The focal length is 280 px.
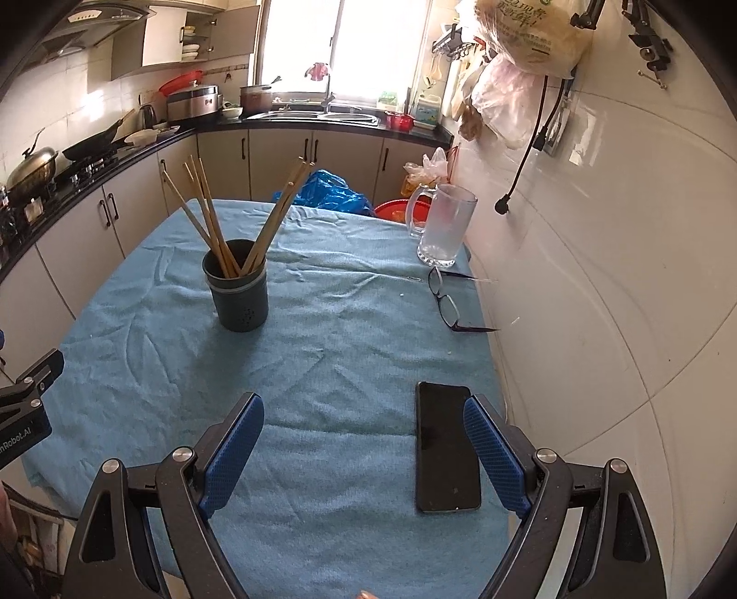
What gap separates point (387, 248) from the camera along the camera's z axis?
553 mm

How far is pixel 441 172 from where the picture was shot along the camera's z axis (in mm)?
1089

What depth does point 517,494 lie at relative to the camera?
0.064 metres

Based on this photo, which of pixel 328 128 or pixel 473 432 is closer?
pixel 473 432

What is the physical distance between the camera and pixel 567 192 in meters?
0.389

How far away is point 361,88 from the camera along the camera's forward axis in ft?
4.732

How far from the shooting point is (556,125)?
374 millimetres

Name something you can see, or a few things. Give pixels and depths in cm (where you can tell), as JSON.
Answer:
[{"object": "blue bag", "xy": [331, 191]}, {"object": "red basin", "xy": [396, 209], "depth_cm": 96.9}, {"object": "glossy white wall", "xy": [621, 276]}]

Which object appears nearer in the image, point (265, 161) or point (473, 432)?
point (473, 432)

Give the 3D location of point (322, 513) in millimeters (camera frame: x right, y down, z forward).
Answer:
(-40, 193, 230)

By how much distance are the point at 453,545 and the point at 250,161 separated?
174.8 cm

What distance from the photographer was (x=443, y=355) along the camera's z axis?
391 mm

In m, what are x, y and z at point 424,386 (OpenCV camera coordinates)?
(0.076, 0.085, 0.343)

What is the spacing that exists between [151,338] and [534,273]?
69.2 centimetres

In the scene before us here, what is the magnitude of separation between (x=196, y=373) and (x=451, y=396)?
324 millimetres

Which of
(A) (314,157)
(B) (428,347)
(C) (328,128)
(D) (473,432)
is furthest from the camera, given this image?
(A) (314,157)

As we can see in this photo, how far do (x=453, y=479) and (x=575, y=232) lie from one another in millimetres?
439

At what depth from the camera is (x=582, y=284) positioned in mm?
356
